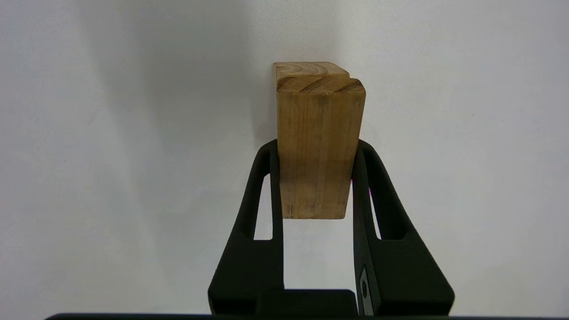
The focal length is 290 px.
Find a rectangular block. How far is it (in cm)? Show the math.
Pixel: (317, 134)
Opposite edges: (277, 141), (358, 140)
Span in the image = sqrt((358 - 277)^2 + (141 - 140)^2) = 81 px
Physical span ≈ 3.3 cm
Depth = focal length * physical span / span in the image = 290 * 3.3 / 81 = 11.8 cm
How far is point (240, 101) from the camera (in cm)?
17.0
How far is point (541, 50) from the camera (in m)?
0.193
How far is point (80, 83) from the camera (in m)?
0.151
